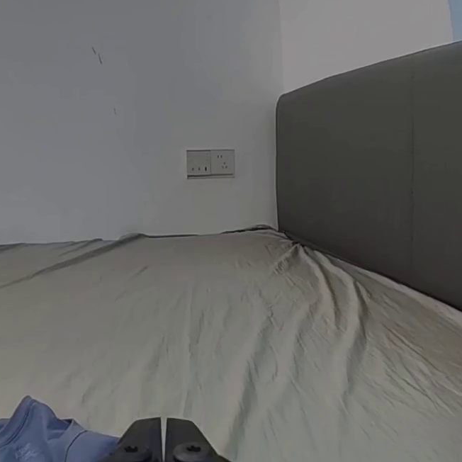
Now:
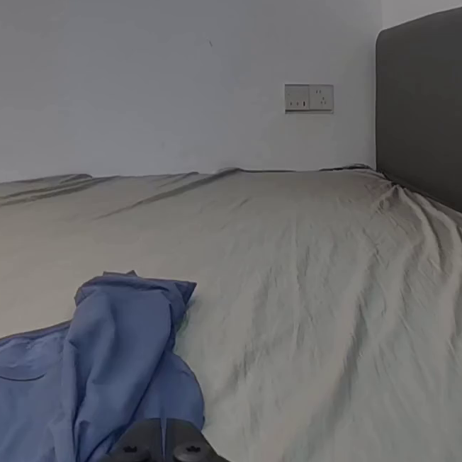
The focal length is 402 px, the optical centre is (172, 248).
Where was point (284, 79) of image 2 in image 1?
[186, 146]
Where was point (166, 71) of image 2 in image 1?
[70, 138]
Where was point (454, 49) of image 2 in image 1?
[349, 110]
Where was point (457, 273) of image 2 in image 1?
[352, 329]
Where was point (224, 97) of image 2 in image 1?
[128, 164]
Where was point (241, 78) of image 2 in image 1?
[144, 145]
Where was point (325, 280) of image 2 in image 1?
[217, 346]
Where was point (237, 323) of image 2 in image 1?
[125, 394]
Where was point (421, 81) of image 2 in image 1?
[318, 143]
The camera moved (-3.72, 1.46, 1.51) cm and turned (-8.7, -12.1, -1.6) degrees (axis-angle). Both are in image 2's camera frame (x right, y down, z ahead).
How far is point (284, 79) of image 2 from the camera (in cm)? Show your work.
In image 1: (186, 146)
Lens distortion: too large to triangulate
Estimated depth ≈ 127.7 cm
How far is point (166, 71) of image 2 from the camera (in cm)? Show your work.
In image 1: (70, 138)
Lens distortion: too large to triangulate
Estimated depth ≈ 129.2 cm
